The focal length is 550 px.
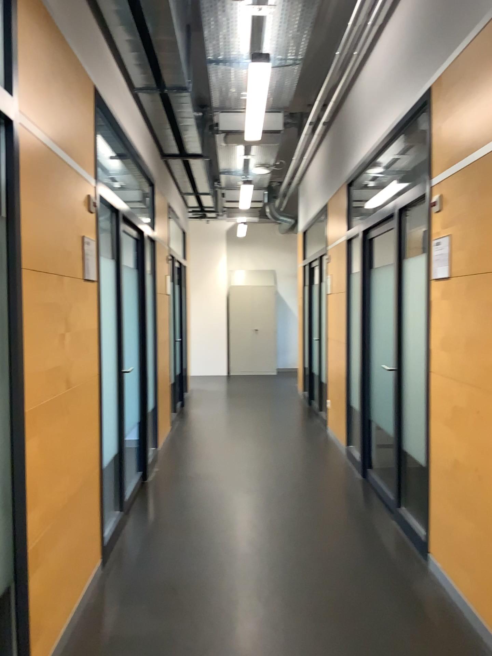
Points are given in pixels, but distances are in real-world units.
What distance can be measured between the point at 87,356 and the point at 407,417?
1.96 m

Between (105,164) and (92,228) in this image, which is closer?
(92,228)

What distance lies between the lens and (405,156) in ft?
10.9

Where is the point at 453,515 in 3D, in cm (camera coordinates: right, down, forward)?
(98, 90, 260)

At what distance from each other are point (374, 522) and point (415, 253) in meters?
1.78

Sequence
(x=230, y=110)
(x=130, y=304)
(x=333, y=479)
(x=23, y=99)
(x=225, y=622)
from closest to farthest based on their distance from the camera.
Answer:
1. (x=23, y=99)
2. (x=225, y=622)
3. (x=130, y=304)
4. (x=333, y=479)
5. (x=230, y=110)

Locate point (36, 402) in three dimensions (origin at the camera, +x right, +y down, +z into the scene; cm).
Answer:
(-78, 28, 202)

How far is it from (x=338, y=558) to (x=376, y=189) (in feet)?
8.28

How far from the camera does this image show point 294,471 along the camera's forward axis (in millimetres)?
4648

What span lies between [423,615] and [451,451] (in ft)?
2.51

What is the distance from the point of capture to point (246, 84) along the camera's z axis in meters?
4.36

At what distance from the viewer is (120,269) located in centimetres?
377

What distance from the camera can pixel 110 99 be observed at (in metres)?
3.28

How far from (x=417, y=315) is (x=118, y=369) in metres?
1.97

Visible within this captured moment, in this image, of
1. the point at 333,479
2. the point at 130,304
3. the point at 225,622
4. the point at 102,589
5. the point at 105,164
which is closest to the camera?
the point at 225,622

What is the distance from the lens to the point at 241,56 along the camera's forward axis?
12.0 feet

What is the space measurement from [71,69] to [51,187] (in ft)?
2.23

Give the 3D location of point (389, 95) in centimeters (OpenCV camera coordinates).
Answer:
(96, -156, 368)

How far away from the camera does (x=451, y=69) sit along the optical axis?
262 cm

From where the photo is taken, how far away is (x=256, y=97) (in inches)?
180

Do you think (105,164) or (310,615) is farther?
(105,164)

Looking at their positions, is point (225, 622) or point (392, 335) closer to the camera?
point (225, 622)

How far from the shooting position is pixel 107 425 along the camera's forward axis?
3.30 m
